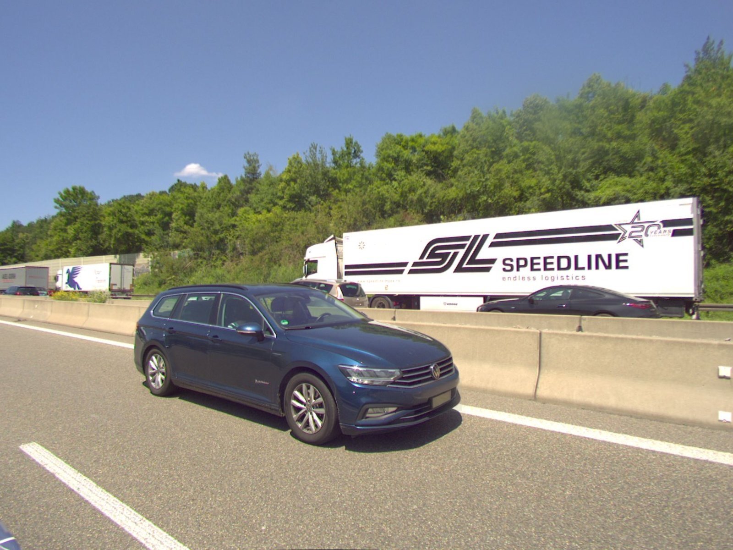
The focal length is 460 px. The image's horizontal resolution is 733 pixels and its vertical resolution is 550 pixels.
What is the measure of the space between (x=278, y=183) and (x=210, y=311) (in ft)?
191

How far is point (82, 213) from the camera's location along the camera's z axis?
237 ft

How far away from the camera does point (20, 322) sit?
17.1 metres

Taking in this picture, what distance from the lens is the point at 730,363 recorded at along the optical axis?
15.6 feet

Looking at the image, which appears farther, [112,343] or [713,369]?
[112,343]

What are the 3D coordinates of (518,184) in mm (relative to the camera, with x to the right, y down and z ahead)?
(12276, -7192, 38375)

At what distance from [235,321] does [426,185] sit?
3825 cm

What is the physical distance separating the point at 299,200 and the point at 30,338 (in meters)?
46.7

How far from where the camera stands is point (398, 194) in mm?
43691

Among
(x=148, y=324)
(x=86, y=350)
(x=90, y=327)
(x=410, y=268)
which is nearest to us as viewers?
(x=148, y=324)

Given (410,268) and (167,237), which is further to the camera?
(167,237)

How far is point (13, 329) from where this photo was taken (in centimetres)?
1450

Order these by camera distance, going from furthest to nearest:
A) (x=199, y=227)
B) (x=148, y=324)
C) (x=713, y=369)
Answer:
(x=199, y=227), (x=148, y=324), (x=713, y=369)

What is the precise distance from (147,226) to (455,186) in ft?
185

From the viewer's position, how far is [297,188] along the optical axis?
183ft

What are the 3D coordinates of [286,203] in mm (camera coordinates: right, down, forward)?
(-10325, -8935, 57867)

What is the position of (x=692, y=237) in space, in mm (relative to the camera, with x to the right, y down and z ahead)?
(9572, -1074, 14296)

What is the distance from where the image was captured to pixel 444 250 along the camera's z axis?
1900cm

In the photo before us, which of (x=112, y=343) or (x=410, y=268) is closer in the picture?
(x=112, y=343)

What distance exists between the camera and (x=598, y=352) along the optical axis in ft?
17.6

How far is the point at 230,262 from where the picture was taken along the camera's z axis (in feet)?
186

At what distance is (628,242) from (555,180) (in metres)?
18.9

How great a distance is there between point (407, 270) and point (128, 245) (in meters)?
65.1
